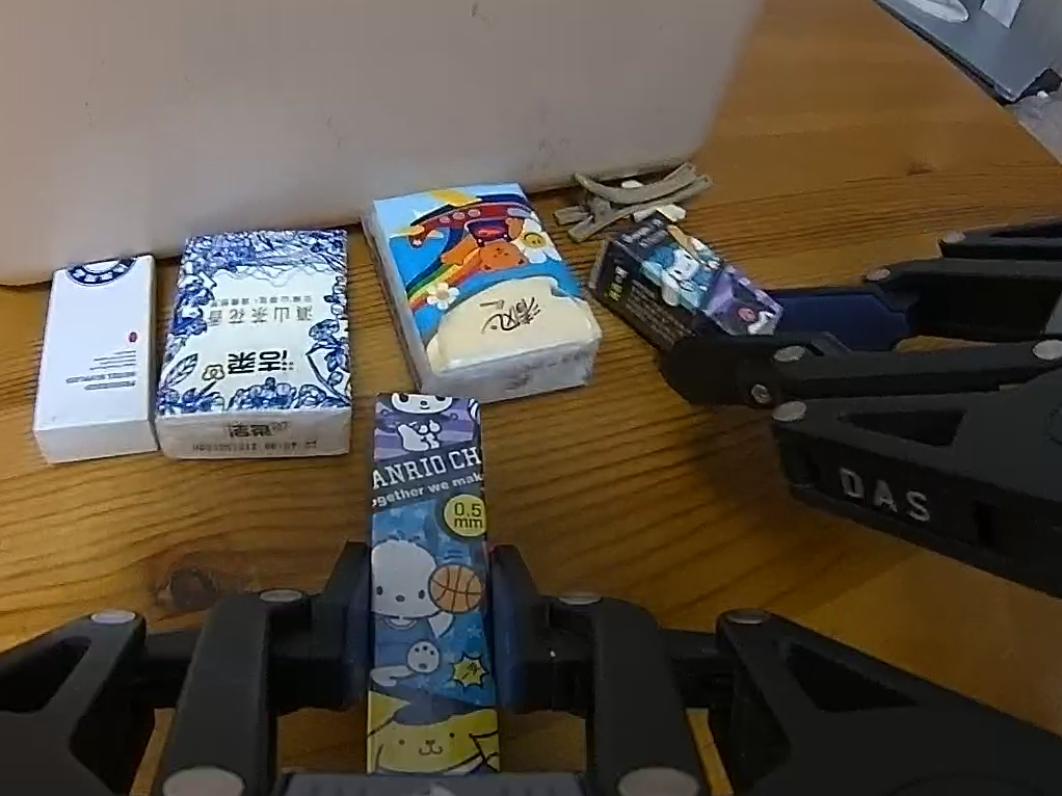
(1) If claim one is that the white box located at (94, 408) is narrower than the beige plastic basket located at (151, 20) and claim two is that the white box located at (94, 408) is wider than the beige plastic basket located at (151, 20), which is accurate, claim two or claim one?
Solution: claim one
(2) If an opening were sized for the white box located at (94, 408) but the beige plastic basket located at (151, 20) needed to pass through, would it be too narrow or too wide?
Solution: too narrow
